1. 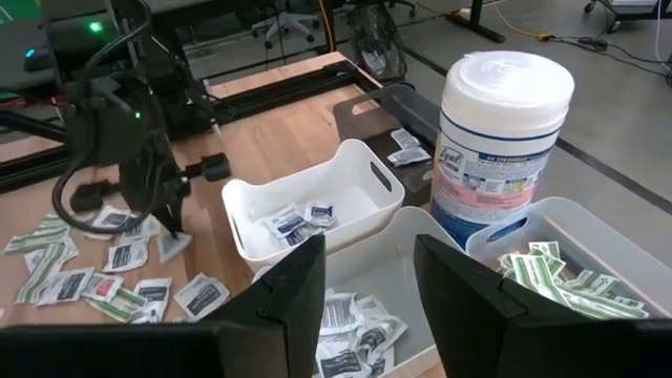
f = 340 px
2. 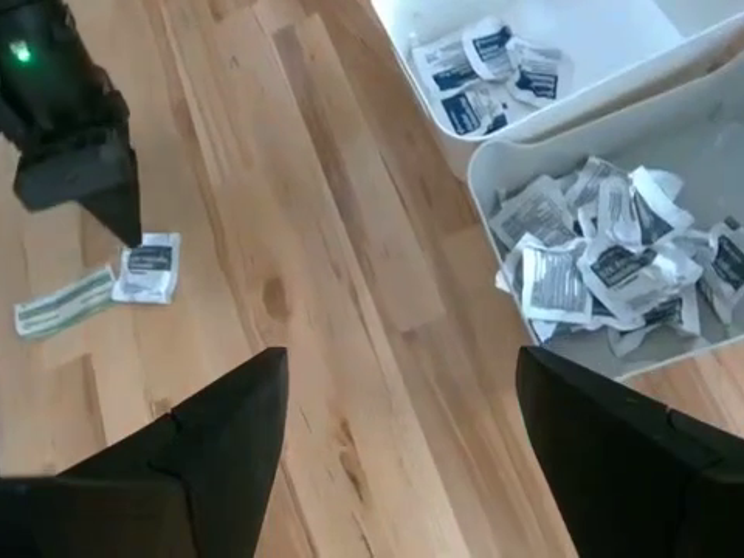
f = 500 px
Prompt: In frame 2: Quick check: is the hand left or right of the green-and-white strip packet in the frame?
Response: Right.

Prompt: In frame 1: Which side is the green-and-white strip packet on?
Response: Left.

